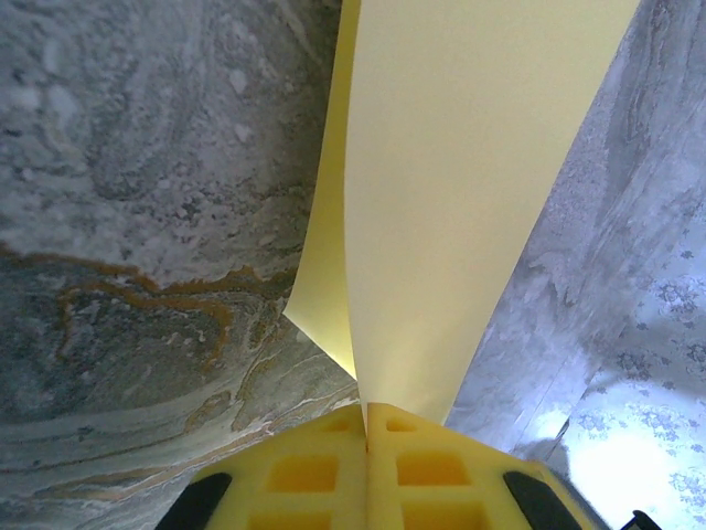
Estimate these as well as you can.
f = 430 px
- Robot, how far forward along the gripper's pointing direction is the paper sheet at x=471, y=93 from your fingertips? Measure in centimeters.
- 2.4 cm.
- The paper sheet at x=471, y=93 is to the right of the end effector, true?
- Yes.
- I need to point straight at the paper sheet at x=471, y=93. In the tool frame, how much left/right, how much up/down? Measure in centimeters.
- Right: 2.1 cm; up: 6.6 cm.
